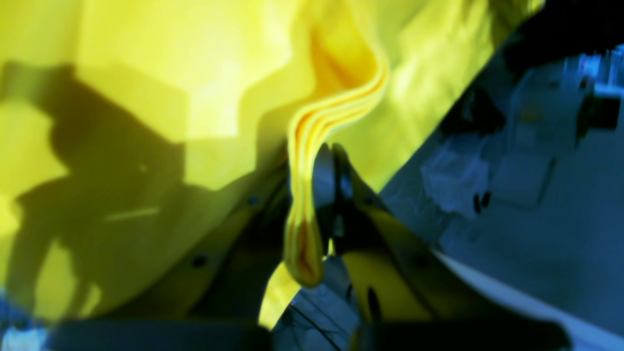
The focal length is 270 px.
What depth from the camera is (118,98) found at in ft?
0.316

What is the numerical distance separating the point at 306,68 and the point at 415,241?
108mm

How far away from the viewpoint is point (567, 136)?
5.864 feet

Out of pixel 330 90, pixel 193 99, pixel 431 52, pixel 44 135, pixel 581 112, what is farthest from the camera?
pixel 581 112

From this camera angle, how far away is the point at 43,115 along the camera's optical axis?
85mm

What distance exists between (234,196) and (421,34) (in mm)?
180

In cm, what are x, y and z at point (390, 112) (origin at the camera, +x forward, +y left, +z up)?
(18.9, -5.3, 4.7)

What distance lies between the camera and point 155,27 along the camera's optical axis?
0.097 metres

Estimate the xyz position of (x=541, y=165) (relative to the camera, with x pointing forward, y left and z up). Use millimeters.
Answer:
(1919, -1645, 89)

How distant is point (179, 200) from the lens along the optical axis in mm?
119

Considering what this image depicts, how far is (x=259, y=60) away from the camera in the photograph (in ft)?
0.413

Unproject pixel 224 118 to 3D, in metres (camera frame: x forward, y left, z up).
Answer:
(0.123, 0.043, 0.028)

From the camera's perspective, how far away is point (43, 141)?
8.6cm

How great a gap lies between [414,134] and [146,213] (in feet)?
0.599

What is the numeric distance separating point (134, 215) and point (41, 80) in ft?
0.181

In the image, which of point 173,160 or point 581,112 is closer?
point 173,160

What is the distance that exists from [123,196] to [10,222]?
3.2 centimetres

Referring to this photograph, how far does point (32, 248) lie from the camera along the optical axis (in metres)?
0.091

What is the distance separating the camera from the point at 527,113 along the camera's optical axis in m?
1.886

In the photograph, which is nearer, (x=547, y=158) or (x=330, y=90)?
(x=330, y=90)

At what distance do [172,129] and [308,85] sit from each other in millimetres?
72

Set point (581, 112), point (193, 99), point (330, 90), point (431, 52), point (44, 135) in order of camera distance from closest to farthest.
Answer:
point (44, 135) → point (193, 99) → point (330, 90) → point (431, 52) → point (581, 112)

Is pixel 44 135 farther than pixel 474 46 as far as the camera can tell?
No
